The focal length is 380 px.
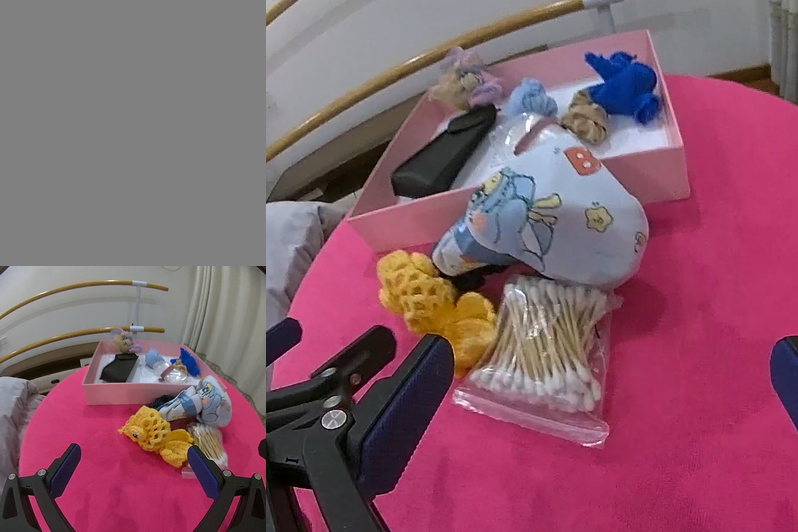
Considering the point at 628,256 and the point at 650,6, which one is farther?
the point at 650,6

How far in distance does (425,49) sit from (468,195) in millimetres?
1353

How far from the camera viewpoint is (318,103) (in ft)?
4.613

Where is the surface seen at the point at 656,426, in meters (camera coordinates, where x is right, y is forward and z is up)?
(0.056, 0.166, -0.079)

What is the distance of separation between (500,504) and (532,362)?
81mm

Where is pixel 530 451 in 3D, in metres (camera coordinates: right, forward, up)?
(-0.005, 0.183, -0.097)

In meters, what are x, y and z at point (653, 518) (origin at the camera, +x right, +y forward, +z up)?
(0.047, 0.139, -0.117)

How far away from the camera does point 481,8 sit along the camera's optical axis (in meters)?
1.180

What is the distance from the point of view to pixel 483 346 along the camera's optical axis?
212 mm

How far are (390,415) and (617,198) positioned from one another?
0.148 m

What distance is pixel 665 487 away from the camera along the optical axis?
0.146m

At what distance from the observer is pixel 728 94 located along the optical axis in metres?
0.302

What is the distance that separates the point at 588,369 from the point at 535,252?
64 millimetres

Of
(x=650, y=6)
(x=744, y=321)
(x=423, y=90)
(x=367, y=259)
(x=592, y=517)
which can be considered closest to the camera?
(x=592, y=517)

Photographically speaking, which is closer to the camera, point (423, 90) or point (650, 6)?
point (650, 6)

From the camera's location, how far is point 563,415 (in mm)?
179

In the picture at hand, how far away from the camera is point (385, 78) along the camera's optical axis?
107.9 cm

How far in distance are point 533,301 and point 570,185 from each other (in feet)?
0.214

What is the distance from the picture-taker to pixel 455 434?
20.5cm

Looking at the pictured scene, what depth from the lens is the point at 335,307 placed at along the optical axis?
1.056 feet

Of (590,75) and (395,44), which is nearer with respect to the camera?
(590,75)

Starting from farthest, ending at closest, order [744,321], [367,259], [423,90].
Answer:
[423,90]
[367,259]
[744,321]

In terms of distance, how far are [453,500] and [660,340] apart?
148mm
